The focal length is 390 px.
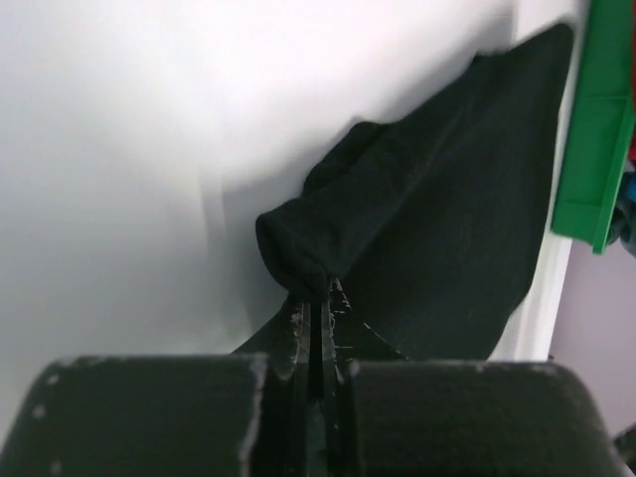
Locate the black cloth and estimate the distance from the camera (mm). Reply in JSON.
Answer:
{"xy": [418, 238], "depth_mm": 213}

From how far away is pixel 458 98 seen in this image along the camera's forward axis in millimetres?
216

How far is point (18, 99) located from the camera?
0.09 meters

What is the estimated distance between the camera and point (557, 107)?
32.1cm

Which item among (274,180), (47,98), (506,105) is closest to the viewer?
(47,98)

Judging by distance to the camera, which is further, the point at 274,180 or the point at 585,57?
the point at 585,57

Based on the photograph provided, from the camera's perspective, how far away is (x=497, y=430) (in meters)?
0.03

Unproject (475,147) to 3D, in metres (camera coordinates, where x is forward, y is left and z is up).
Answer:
(0.241, -0.097, 0.055)

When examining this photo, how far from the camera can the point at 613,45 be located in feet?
1.32

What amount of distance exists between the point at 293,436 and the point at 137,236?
7.6cm

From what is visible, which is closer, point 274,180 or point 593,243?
point 274,180

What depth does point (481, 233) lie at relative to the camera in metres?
0.27

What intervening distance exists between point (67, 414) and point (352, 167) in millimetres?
147

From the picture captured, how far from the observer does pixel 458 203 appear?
23.9 centimetres

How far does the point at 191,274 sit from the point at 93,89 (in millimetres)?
59

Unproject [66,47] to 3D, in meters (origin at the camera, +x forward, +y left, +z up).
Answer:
(0.089, 0.058, 0.043)

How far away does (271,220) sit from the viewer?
5.22 inches

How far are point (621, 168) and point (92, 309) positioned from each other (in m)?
0.52
